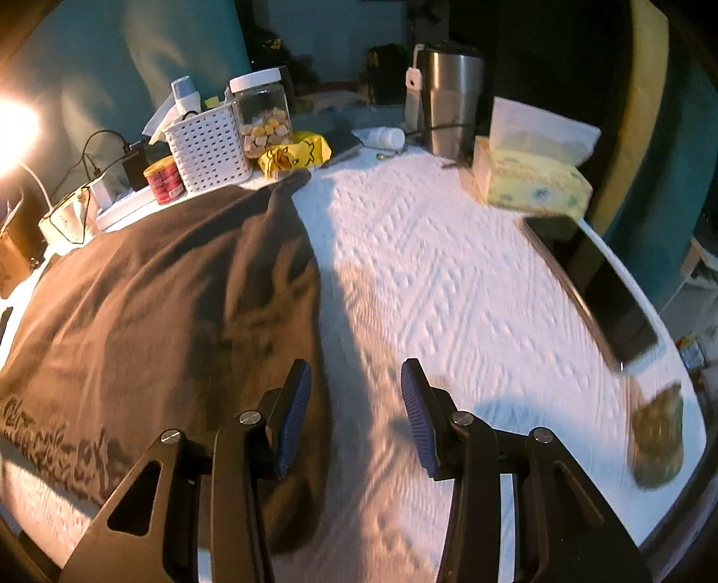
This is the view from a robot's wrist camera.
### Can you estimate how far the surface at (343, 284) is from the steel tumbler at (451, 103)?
272 mm

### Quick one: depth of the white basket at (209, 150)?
284 mm

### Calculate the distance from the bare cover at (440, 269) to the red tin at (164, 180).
387 mm

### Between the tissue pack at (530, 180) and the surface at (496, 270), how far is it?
108 mm

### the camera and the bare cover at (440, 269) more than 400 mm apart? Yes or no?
no

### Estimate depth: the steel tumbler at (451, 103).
270 mm

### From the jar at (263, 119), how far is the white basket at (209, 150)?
80 mm

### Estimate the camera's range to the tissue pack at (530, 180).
210 mm

